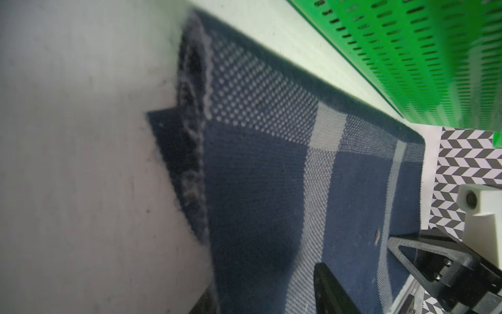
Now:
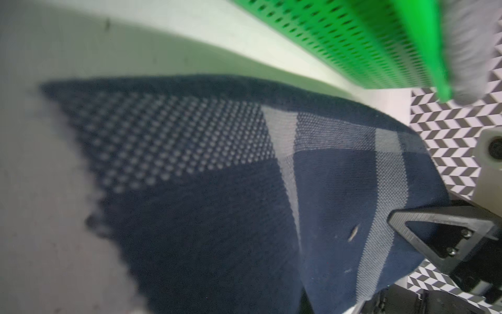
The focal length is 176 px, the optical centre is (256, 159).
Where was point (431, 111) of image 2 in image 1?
[460, 148]
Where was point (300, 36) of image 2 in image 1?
[376, 70]
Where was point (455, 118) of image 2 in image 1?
[488, 158]
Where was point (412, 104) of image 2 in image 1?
[442, 137]
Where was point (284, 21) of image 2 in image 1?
[370, 57]
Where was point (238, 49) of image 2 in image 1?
[324, 78]
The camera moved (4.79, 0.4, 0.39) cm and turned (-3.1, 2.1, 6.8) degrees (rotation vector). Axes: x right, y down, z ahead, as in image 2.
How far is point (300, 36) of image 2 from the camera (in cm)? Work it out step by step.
In image 1: (376, 70)
Lens distortion: small, but non-square pixels can throw off triangulation
Depth: about 13.5 cm
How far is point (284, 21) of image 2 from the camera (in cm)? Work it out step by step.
In image 1: (370, 57)
Lens distortion: small, but non-square pixels can throw off triangulation
Depth: about 11.8 cm
